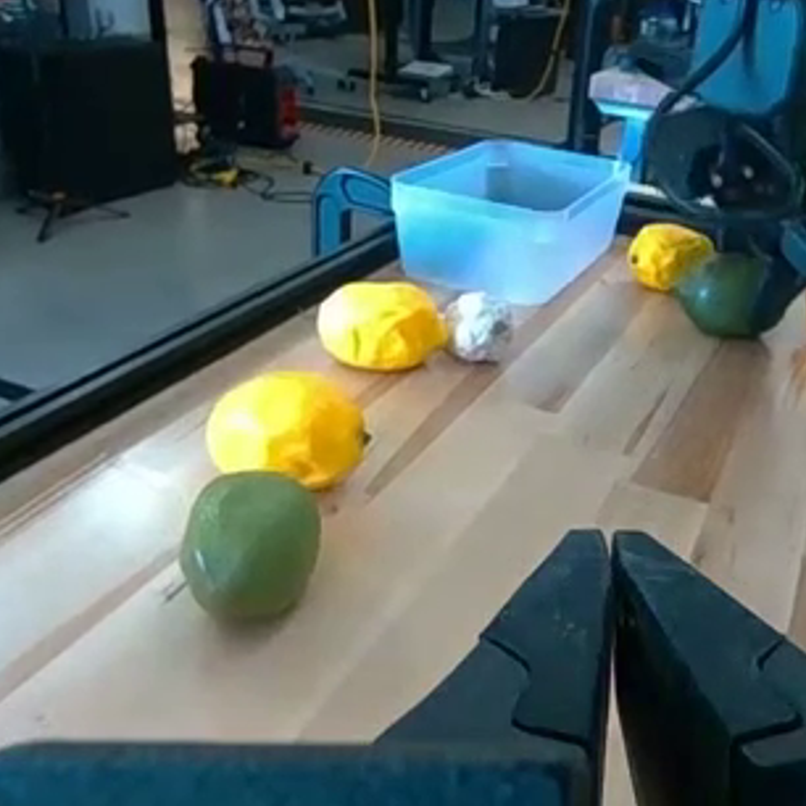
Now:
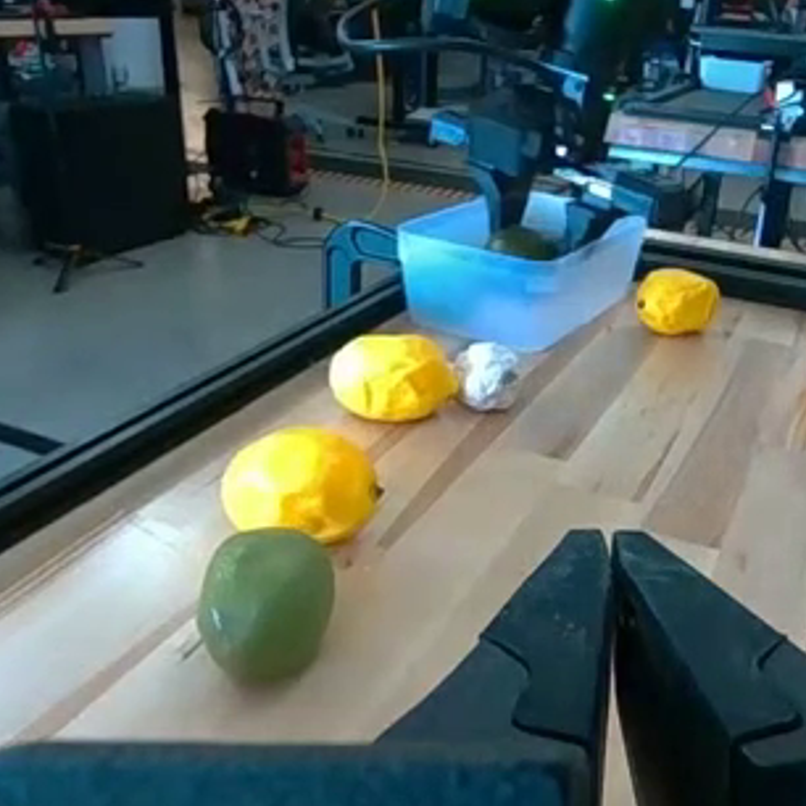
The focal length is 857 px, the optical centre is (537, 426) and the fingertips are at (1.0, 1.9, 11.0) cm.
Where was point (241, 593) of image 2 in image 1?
[225, 537]
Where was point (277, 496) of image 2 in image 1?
[263, 439]
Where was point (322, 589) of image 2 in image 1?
[307, 534]
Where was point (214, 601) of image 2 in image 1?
[198, 544]
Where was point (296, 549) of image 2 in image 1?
[281, 493]
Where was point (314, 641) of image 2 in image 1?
[299, 585]
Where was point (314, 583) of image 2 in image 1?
[299, 528]
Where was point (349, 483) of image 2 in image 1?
[336, 428]
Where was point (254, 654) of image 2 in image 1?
[238, 597]
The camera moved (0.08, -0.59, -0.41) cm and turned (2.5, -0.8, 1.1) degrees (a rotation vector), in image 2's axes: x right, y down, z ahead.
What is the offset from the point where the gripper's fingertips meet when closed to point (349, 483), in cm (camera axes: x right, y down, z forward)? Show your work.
Match in image 1: (336, 428)
Lens distortion: small
With the camera's turn undone = (336, 428) rotated by (-2.5, 0.8, -1.1) degrees = (349, 469)
Disparity in y = 469 - 483 = -14 px
Pixels from centre = 469 - 426 = 43 px
Depth = (focal length · move down - pixels from centre · move ahead) / disparity = (857 · (-0.59) - 43 · (-0.41)) / (-14) = (-505.63 - (-17.63)) / (-14) = -488 / (-14) = 34.9 cm
Right of the camera = (x - centre x) · depth / focal length = (349 - 537) · 34.9 / 857 = -7.7 cm
Down from the camera = (y - centre y) · depth / focal length = (483 - 426) · 34.9 / 857 = 2.3 cm
Offset = (right, down, depth) - fingertips = (-7.7, 2.3, 34.9) - (1.0, 1.9, 11.0) = (-8.7, 0.4, 23.9) cm
Is that point where the fingertips would close? no
